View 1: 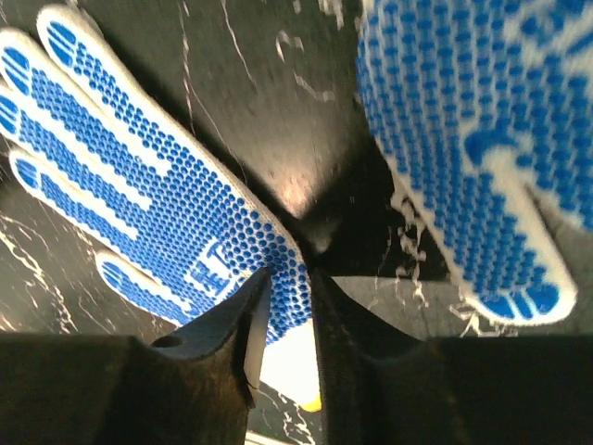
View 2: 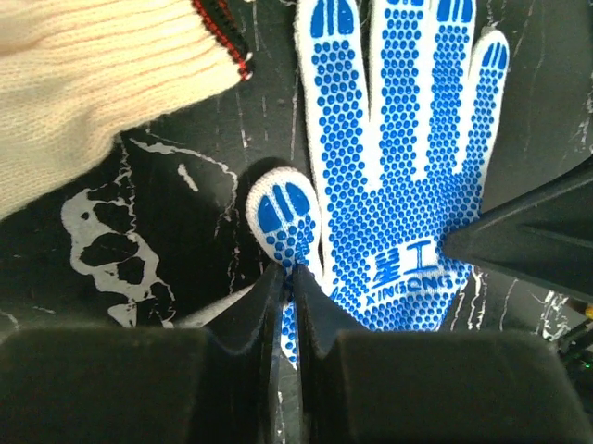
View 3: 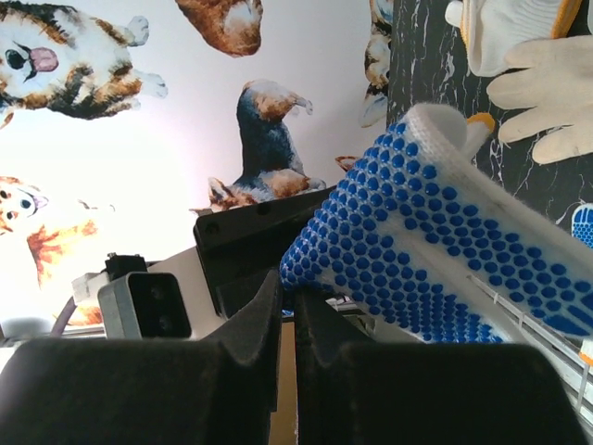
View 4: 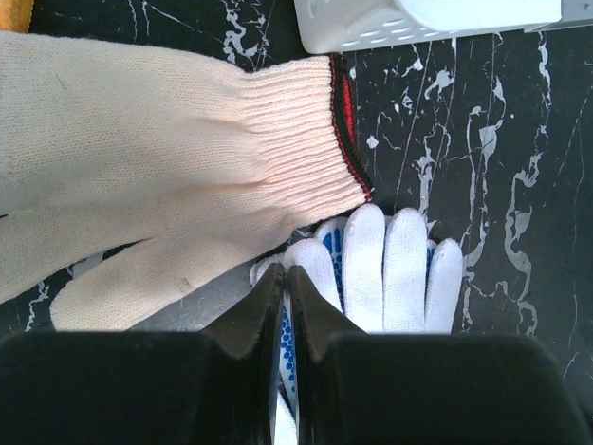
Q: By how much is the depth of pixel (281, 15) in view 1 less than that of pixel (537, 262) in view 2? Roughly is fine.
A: 7 centimeters.
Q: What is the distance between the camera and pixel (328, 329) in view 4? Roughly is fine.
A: About 8 centimeters.
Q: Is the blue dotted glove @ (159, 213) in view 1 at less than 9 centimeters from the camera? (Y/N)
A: N.
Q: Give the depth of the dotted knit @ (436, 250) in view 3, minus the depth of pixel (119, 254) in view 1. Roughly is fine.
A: -9 centimeters.
